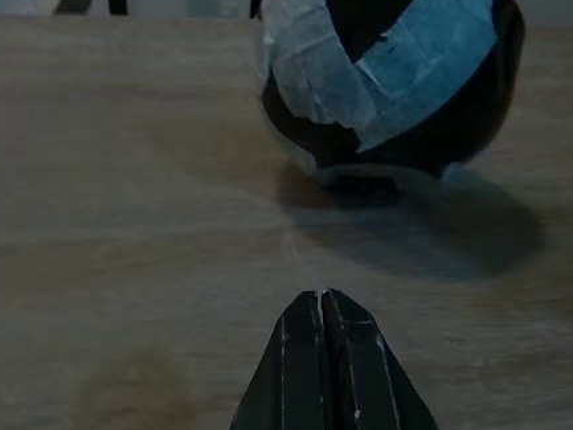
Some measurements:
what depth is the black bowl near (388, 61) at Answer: Close to 0.176 meters.
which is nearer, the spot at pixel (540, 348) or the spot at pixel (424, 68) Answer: The spot at pixel (540, 348) is nearer the lens.
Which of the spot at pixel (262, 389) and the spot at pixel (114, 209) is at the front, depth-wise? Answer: The spot at pixel (262, 389) is the nearer one.
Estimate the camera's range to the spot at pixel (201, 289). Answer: Somewhere near 0.162 meters.
